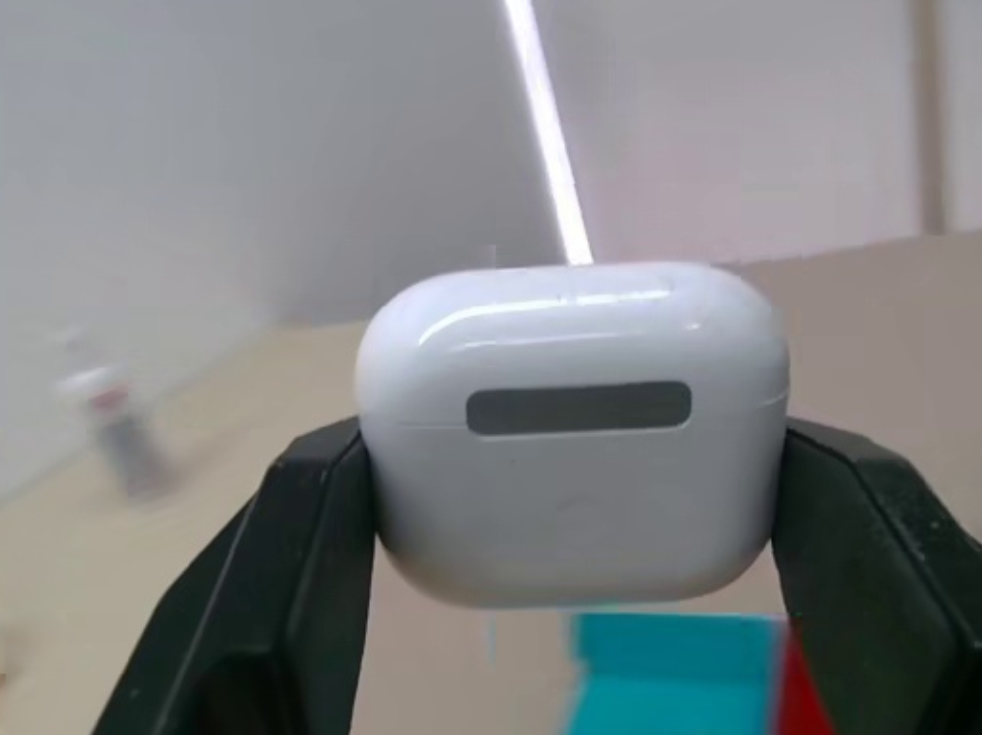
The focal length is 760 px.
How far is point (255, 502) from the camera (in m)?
0.07
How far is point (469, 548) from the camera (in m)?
0.09
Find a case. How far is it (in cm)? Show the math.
Pixel: (575, 431)
Edges: (366, 443), (783, 427)
Size in pixels = sqrt((783 - 366)^2 + (443 - 427)^2) = 417 px
True size: about 4.8 cm
Distance = focal length * true size / size in pixels = 760 * 4.8 / 417 = 8.7 cm
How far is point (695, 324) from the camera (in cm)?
7.9
